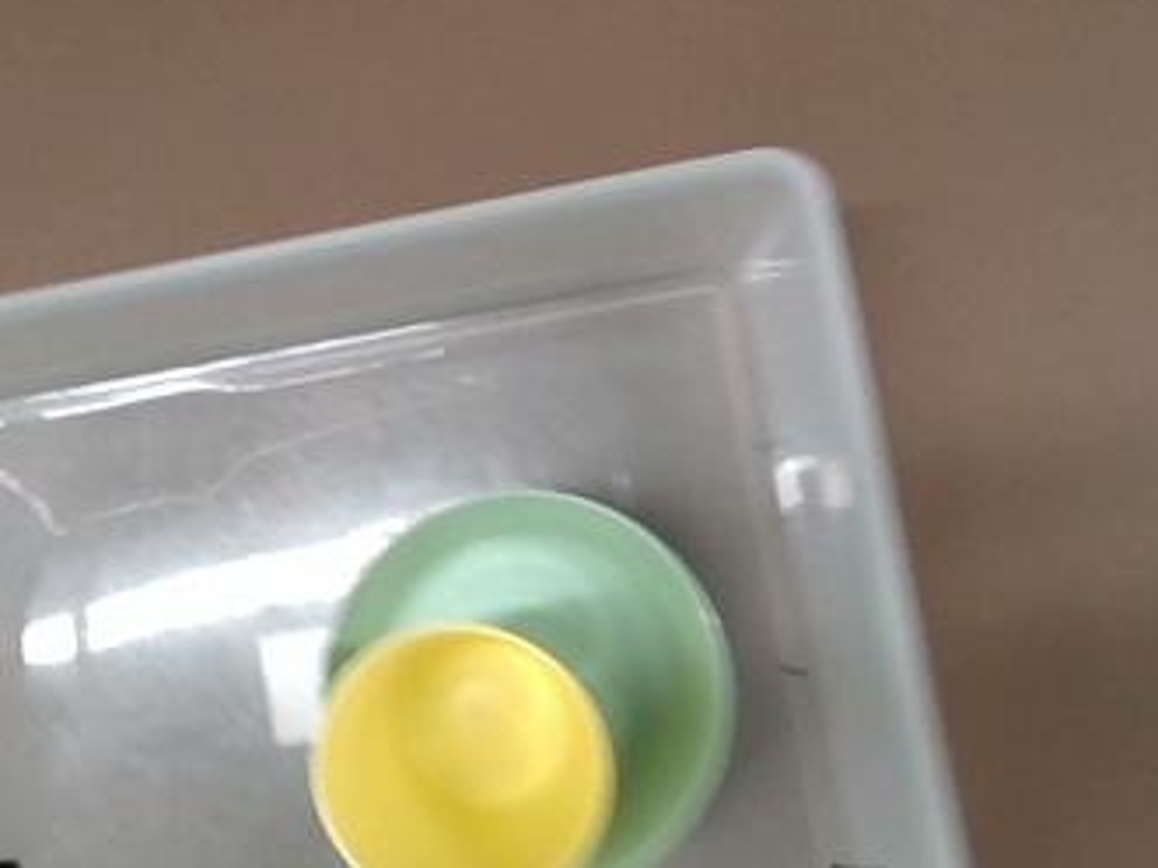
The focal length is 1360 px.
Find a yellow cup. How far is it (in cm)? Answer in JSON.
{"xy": [467, 771], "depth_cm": 36.9}
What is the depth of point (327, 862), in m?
0.44
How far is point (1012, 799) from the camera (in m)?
0.43
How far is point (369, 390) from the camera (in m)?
0.45
